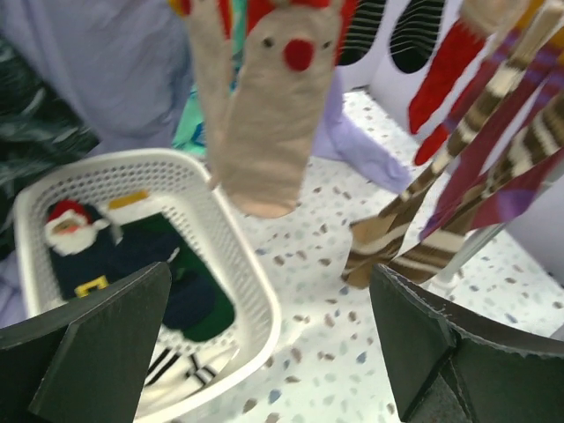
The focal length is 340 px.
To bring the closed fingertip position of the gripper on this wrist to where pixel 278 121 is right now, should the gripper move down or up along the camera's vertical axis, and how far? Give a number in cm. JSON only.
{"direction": "up", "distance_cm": 10.0}

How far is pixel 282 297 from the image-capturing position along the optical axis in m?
0.507

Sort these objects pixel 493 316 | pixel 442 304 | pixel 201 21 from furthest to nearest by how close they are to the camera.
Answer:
pixel 493 316
pixel 201 21
pixel 442 304

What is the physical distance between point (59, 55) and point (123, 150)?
0.167m

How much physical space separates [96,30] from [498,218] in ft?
1.701

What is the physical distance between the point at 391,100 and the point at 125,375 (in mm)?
959

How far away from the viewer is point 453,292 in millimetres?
586

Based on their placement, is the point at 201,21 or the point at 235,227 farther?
the point at 235,227

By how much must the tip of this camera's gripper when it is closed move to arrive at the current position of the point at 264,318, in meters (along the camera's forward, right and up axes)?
(0.265, -0.019, -0.101)

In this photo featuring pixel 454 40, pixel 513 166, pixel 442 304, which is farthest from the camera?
pixel 454 40

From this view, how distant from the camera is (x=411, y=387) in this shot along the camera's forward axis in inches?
3.98

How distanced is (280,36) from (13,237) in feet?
1.352

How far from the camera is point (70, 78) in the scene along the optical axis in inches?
15.55

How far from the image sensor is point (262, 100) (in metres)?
0.265

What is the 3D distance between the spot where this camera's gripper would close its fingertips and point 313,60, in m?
0.166

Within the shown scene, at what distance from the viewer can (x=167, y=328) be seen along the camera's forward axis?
0.431 metres

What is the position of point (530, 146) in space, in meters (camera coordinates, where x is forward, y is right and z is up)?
(0.287, 0.206, 0.057)

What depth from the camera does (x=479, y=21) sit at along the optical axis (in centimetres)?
42.8

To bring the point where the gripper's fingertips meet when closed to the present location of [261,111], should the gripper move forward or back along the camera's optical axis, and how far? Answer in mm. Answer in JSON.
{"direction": "forward", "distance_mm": 124}

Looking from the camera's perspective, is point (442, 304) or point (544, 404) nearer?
point (544, 404)

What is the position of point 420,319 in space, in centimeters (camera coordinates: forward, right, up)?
(9.4, 3.7, -2.9)

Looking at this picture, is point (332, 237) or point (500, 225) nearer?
point (500, 225)

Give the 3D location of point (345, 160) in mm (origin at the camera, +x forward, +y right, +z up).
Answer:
(742, 124, 115)

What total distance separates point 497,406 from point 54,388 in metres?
0.089

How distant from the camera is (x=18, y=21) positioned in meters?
0.320

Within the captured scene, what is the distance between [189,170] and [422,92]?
1.267 ft

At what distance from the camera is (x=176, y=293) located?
44.5 centimetres
